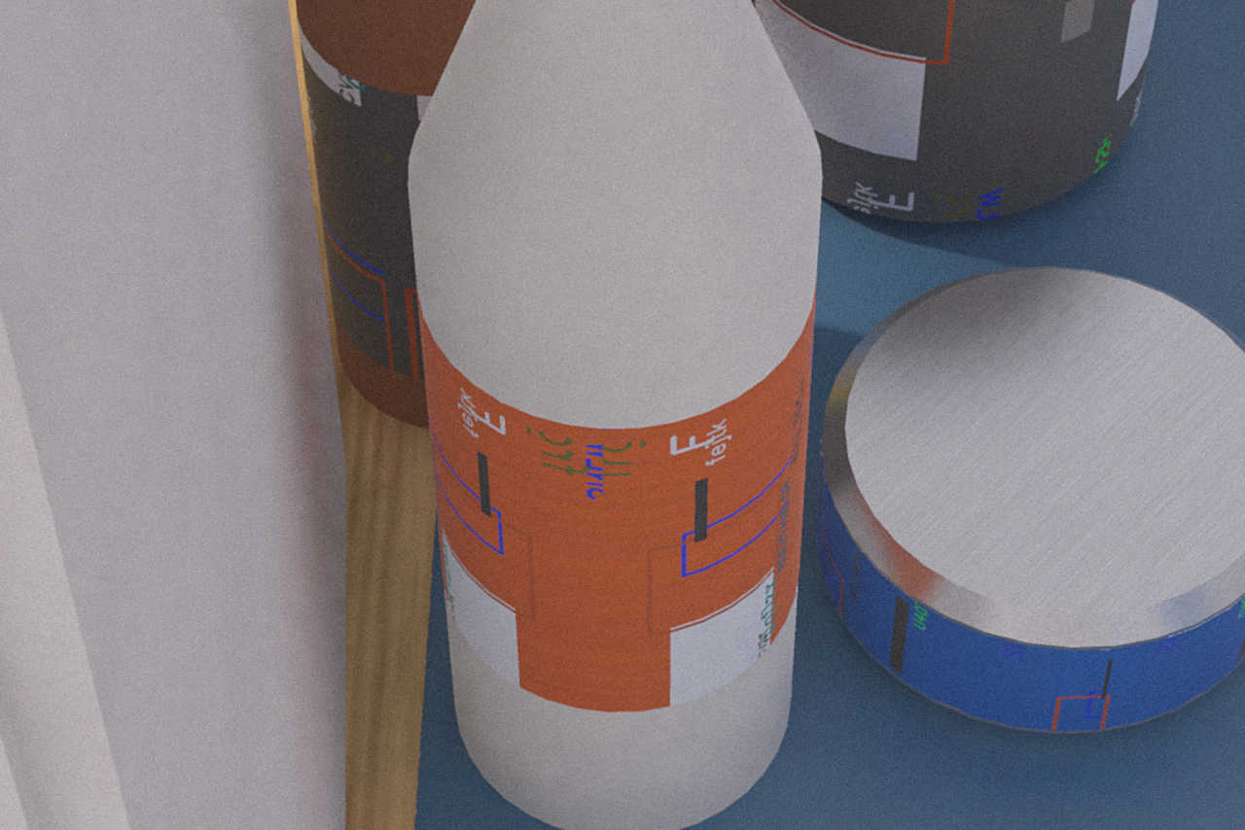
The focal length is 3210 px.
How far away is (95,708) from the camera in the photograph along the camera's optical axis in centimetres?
26.2

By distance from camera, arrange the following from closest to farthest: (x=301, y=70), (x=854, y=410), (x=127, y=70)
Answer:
(x=127, y=70)
(x=854, y=410)
(x=301, y=70)

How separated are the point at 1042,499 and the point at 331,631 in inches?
4.90

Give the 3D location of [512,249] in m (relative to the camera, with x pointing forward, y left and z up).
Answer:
(0.444, 0.015, 0.023)

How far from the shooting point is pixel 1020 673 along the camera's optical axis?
54.9cm

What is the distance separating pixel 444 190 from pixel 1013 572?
0.14 meters

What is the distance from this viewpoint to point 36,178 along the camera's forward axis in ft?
0.79

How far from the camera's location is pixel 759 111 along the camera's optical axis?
0.44 meters

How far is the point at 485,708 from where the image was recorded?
54.1 centimetres

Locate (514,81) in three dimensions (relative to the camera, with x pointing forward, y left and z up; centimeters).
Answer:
(43.1, 1.5, 4.5)

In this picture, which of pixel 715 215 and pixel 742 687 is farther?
pixel 742 687

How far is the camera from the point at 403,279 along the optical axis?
22.67 inches

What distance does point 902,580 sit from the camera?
1.800ft

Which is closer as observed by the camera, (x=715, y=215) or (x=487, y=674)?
(x=715, y=215)

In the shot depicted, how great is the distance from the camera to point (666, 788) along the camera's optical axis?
0.54 m

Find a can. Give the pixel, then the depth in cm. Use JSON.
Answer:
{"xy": [1041, 499], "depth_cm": 55.5}

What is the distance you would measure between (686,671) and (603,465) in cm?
5.9

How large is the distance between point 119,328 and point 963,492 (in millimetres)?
291
